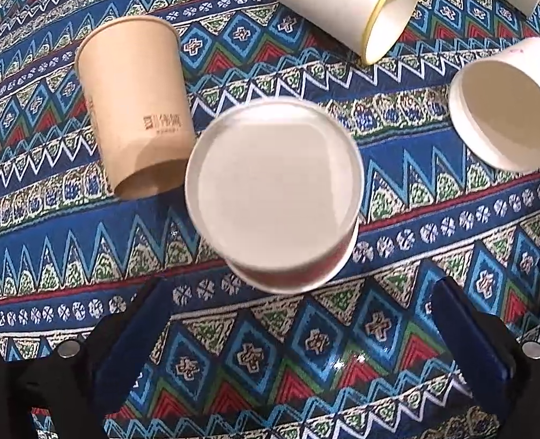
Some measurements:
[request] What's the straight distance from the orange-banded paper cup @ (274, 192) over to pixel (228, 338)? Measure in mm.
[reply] Roughly 110 mm
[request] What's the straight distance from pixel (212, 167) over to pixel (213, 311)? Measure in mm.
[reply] Roughly 105 mm
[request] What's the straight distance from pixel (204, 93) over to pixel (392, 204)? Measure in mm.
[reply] Roughly 138 mm
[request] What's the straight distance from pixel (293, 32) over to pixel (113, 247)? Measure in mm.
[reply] Roughly 188 mm
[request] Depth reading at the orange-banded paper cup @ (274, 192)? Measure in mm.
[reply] Roughly 94 mm
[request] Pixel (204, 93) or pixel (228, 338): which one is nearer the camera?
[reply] Pixel (228, 338)
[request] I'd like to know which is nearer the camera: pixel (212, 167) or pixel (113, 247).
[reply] Pixel (212, 167)
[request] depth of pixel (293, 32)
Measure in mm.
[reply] Roughly 208 mm
